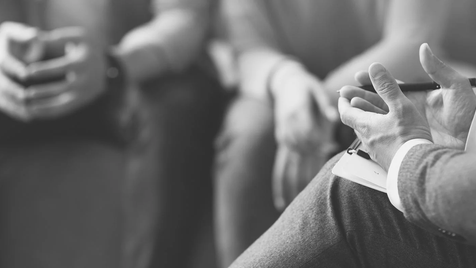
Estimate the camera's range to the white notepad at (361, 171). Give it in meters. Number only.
0.735
